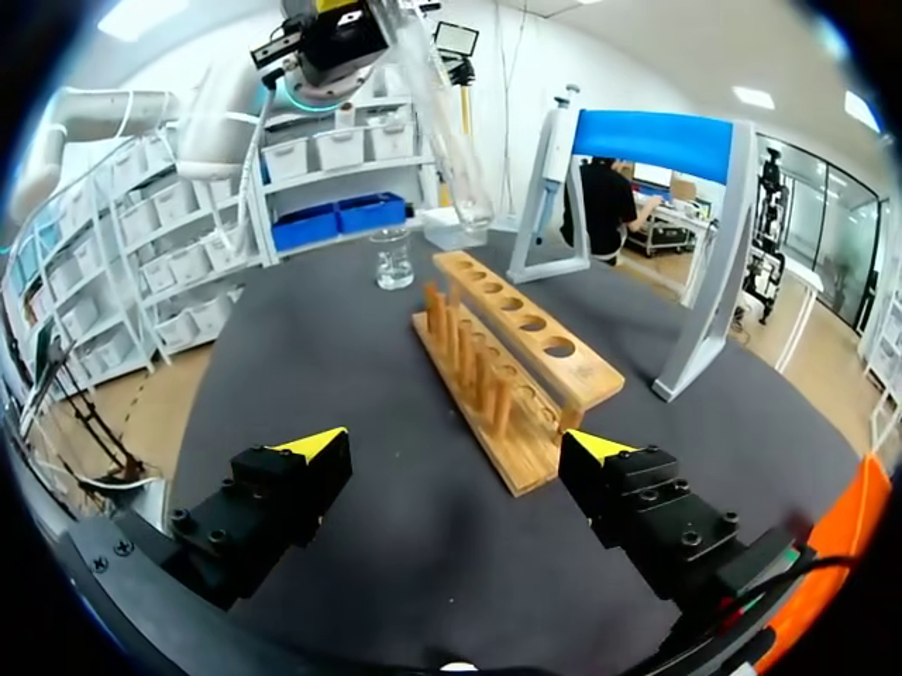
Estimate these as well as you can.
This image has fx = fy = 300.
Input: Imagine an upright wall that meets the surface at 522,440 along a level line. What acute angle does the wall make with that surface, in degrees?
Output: 89
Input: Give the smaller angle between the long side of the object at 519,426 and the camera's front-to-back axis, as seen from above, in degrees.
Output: 19
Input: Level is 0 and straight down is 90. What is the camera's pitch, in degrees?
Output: 36
